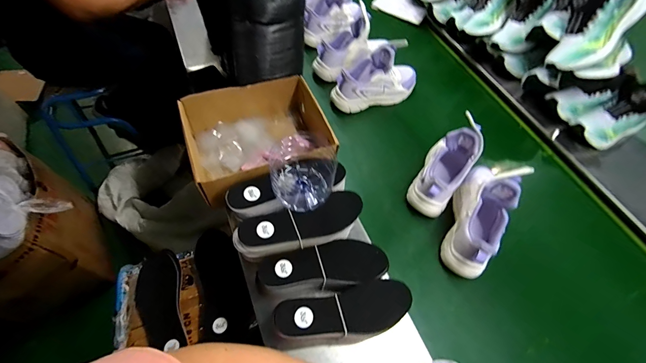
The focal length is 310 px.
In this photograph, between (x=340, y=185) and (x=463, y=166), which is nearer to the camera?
(x=340, y=185)

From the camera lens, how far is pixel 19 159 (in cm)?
94.7

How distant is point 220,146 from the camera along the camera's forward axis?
67.2cm

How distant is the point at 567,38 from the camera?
71.5 centimetres

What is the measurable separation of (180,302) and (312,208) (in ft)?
1.185

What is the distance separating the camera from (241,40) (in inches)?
24.85

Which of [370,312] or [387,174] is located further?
[387,174]

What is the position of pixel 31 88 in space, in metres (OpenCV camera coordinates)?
(-1.620, -0.519, 1.711)

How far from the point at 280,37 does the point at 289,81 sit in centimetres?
9.2

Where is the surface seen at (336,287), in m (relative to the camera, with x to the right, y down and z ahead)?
(0.021, 0.173, 0.502)

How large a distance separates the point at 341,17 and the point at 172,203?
89.9 cm

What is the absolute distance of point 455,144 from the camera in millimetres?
641

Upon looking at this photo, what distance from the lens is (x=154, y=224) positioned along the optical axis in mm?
1163

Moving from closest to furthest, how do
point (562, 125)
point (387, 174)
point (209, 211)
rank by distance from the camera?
1. point (387, 174)
2. point (562, 125)
3. point (209, 211)

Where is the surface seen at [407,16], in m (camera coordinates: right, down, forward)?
(0.300, -0.585, 1.094)

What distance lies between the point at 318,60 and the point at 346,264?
1.938 ft

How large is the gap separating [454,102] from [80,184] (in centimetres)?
170.4

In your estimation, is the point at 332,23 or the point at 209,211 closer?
the point at 332,23

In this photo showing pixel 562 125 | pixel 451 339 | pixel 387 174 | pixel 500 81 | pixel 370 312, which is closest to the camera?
pixel 370 312

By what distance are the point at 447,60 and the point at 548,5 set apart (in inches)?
10.57

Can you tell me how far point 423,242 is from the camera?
0.624m

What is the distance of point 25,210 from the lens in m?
0.835

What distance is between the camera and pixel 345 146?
72.3cm
